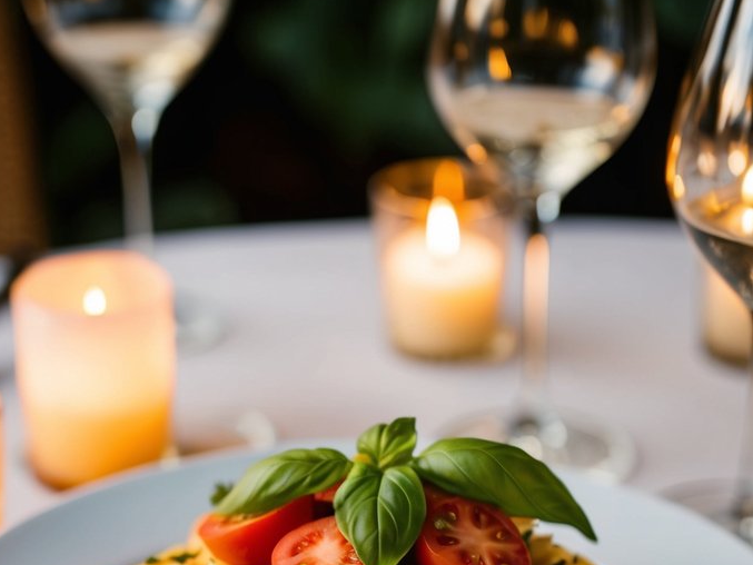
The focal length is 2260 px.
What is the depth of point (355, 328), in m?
0.960
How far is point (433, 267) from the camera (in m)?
0.903
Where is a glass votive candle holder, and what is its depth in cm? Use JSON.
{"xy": [95, 364], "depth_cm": 81.4}
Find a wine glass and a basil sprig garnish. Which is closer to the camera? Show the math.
Wine glass: at (546, 90), depth ≈ 82.4 cm
Basil sprig garnish: at (398, 488), depth ≈ 63.4 cm
Depths: 63.4 < 82.4
Closer to the camera: basil sprig garnish
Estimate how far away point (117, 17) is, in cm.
95.5
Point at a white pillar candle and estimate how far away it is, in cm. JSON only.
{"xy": [442, 285], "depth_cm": 90.7}
